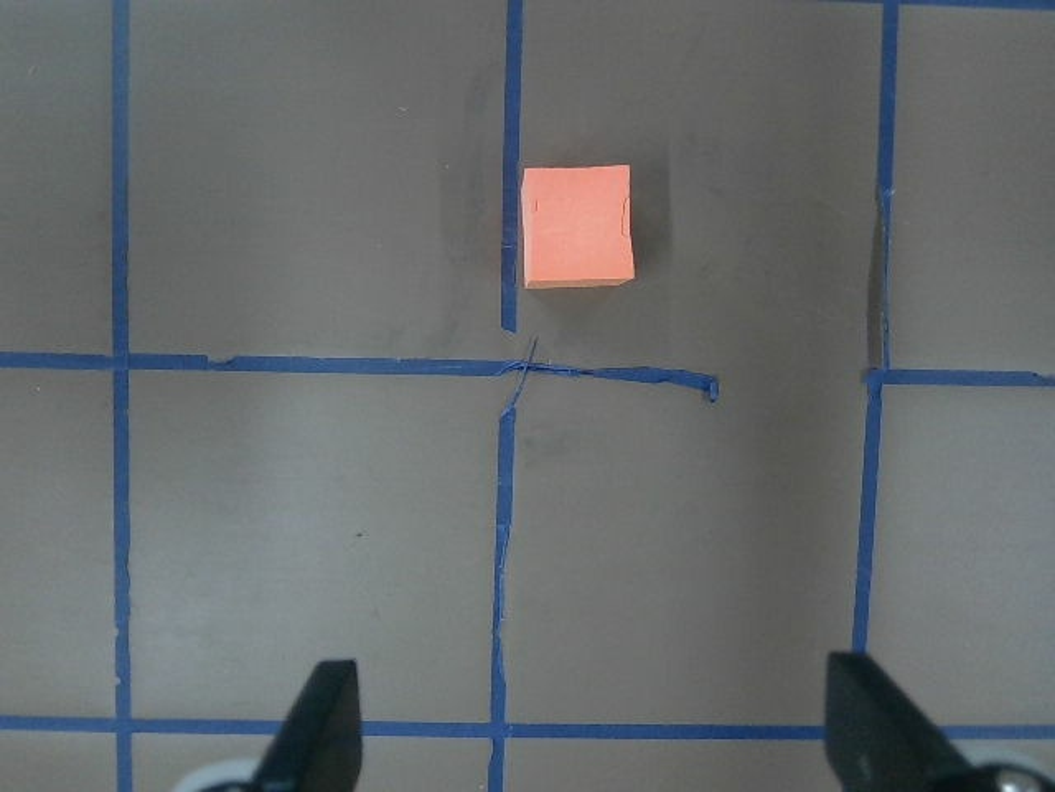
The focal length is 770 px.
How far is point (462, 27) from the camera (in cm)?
47.2
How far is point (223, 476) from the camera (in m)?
0.488
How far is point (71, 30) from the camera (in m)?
0.467
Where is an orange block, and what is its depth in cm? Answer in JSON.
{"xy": [577, 207], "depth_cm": 42.7}
